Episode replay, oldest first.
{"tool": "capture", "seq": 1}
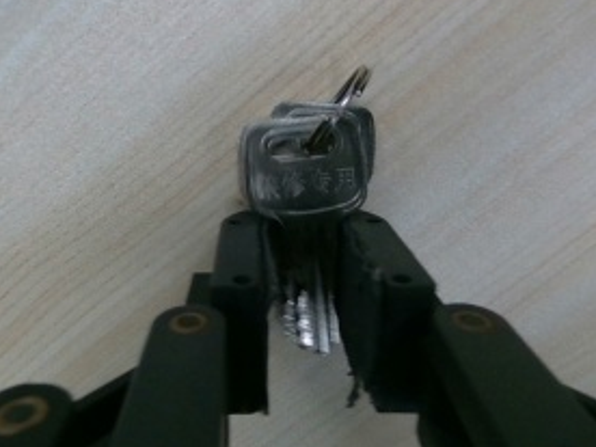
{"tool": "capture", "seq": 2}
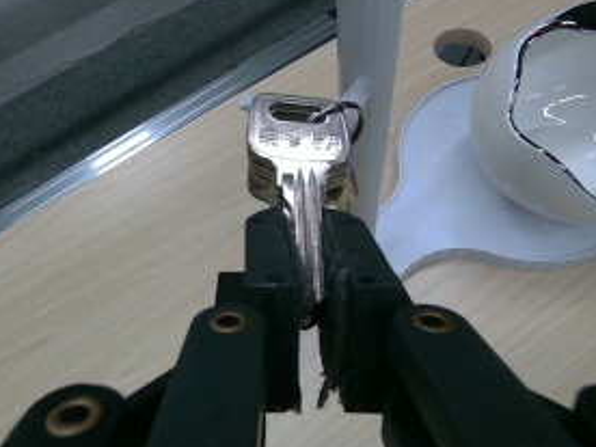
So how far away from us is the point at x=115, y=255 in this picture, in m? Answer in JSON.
{"answer_m": 0.362}

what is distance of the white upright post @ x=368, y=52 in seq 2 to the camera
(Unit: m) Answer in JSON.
{"answer_m": 0.155}

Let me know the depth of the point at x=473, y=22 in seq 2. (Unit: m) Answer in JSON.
{"answer_m": 0.451}

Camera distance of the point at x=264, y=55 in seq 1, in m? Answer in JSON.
{"answer_m": 0.101}

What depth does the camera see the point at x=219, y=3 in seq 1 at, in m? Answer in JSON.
{"answer_m": 0.098}

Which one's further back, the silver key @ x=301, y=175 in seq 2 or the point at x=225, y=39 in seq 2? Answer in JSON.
{"answer": "point at x=225, y=39 in seq 2"}

